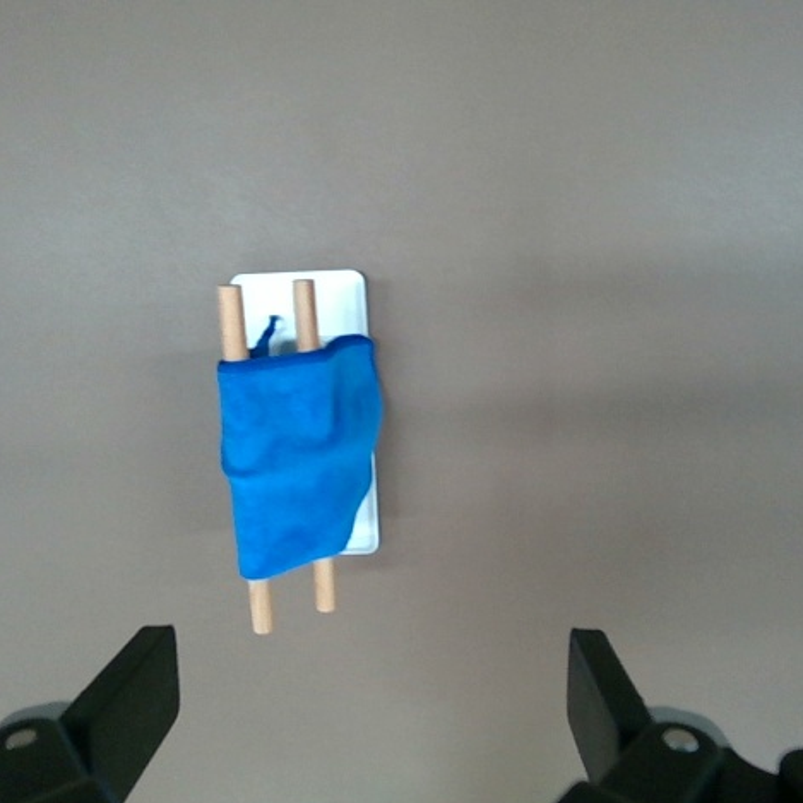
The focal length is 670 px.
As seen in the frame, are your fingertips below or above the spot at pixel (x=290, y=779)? above
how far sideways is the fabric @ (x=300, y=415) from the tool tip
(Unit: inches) 2.6 in left
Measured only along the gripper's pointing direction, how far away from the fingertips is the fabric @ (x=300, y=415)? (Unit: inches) roughly 10.9 in
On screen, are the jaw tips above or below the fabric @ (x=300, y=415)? below
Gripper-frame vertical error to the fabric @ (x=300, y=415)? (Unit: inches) 1.6 in up
